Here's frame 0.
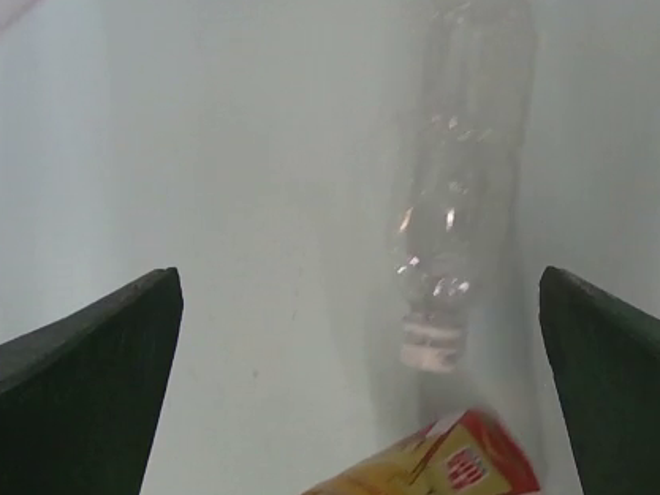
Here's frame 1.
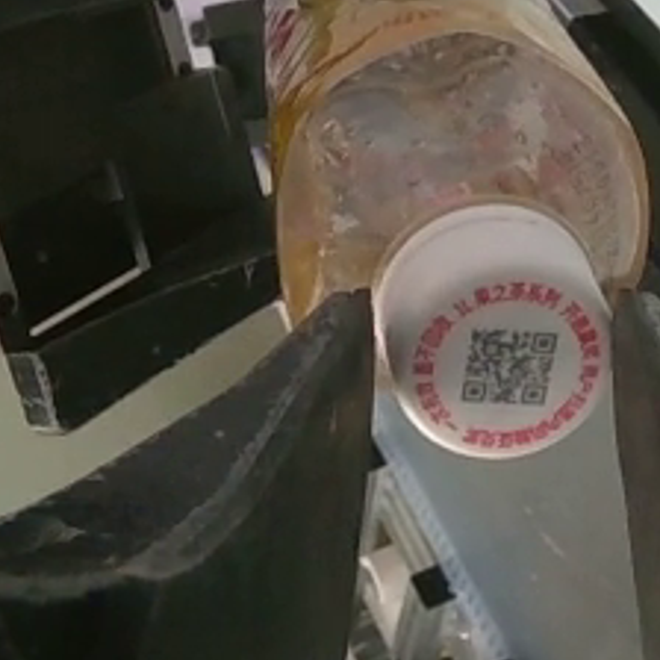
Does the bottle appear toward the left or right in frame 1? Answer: Right
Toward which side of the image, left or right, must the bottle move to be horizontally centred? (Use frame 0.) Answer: Left
